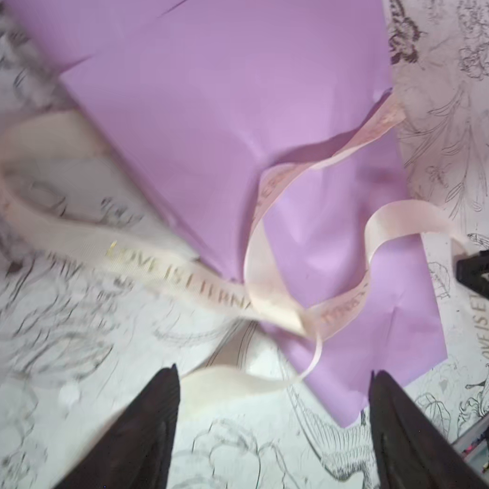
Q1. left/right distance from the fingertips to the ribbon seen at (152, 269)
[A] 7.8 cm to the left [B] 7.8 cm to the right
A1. A

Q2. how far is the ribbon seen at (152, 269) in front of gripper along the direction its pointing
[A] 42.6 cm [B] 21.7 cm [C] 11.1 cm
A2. C

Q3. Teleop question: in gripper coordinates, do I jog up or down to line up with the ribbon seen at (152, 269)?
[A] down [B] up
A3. A

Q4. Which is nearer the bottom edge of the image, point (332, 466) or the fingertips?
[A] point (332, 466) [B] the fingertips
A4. A

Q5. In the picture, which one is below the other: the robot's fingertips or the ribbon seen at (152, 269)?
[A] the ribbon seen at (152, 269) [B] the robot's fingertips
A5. B

